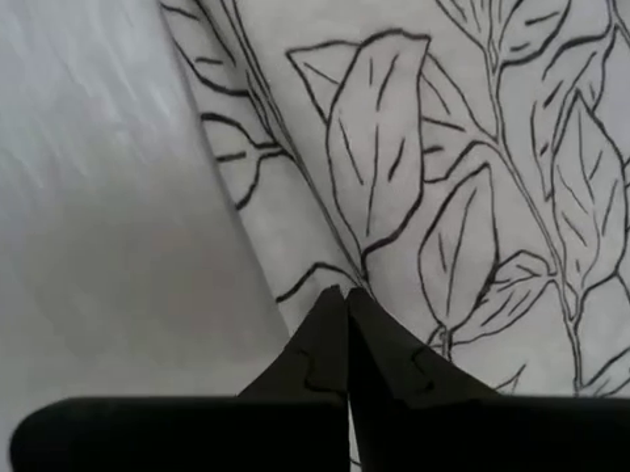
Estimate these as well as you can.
What is the depth value of the spot at pixel (303, 41)? approximately 10.6 centimeters
What is the depth value of the spot at pixel (603, 213)? approximately 14.9 centimeters
Estimate how far from the lens the spot at pixel (571, 113) is. approximately 13.9 centimeters
What's the z-distance of the spot at pixel (88, 348) from the camera? approximately 10.1 centimeters
Can you tell how far the spot at pixel (281, 278) is from the camera? approximately 11.6 centimeters
